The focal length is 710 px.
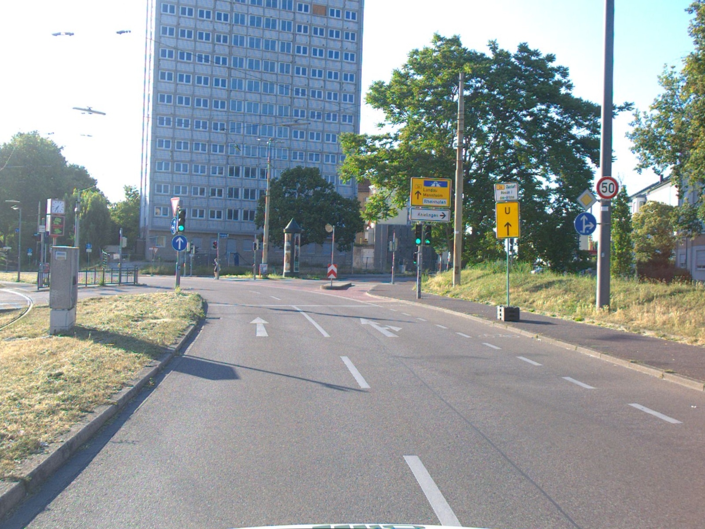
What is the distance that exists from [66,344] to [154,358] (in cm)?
208

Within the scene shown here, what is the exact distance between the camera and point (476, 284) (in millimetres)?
31707

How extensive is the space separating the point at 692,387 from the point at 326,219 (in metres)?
69.6

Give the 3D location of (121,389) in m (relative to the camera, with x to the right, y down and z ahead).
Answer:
(-2.54, 1.31, 7.76)

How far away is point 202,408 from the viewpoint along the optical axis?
739 cm

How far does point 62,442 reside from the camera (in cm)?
544

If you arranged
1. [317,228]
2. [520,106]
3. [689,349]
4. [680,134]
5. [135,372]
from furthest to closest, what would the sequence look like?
[317,228] → [520,106] → [680,134] → [689,349] → [135,372]

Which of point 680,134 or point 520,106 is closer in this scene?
point 680,134

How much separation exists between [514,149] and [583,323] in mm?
44251

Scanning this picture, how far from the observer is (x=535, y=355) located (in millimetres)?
12263

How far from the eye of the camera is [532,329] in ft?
51.9

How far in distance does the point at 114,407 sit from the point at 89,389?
2.52 ft

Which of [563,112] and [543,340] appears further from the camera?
[563,112]

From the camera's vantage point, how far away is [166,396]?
796 centimetres

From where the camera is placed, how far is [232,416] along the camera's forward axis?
7.02m

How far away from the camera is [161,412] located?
7.13m

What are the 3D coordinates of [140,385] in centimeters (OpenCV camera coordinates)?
(-249, 136, 829)

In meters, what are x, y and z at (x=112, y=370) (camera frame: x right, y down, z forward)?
(-3.06, 1.28, 8.97)

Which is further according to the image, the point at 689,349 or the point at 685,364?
the point at 689,349

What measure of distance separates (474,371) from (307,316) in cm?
1019

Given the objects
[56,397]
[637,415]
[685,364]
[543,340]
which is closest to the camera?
[56,397]

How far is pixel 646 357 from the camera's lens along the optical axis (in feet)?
37.6

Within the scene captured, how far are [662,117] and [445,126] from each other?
24347mm
